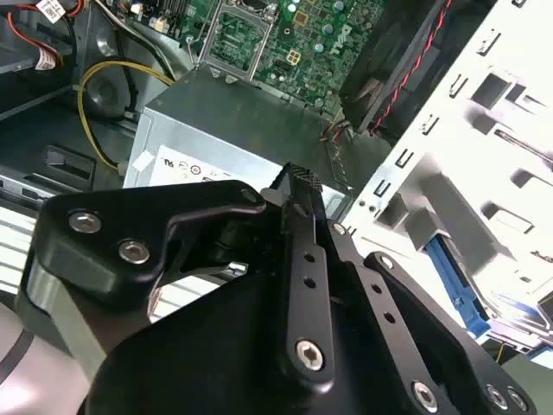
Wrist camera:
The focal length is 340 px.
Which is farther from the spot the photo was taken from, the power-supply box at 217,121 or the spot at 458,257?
the spot at 458,257
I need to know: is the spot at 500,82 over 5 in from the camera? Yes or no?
yes
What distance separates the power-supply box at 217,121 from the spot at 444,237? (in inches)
approximately 11.2 in
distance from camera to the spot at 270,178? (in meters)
approximately 0.221 m
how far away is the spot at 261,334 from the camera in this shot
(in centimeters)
approximately 7.6 cm
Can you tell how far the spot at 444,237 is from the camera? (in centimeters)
approximately 37.4 cm
